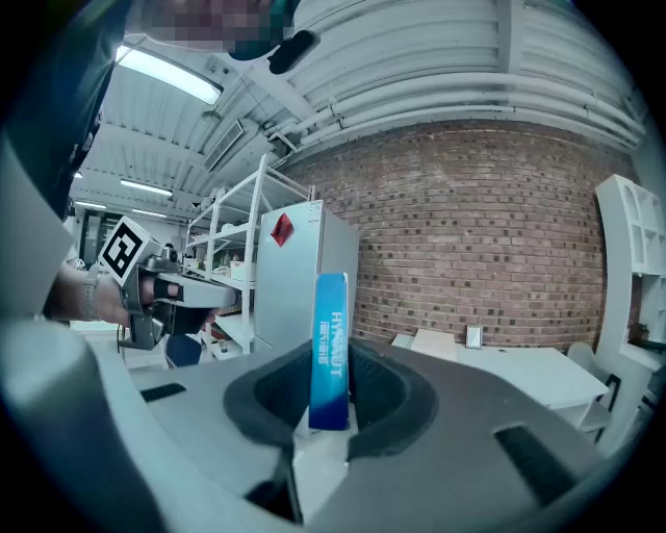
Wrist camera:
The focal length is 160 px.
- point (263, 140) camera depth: 4.6 ft
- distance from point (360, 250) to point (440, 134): 4.0 ft
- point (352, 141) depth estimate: 4.5 ft
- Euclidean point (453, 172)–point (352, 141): 3.4 ft
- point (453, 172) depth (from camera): 3.0 ft
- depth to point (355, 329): 4.1 ft
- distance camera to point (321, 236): 2.5 ft
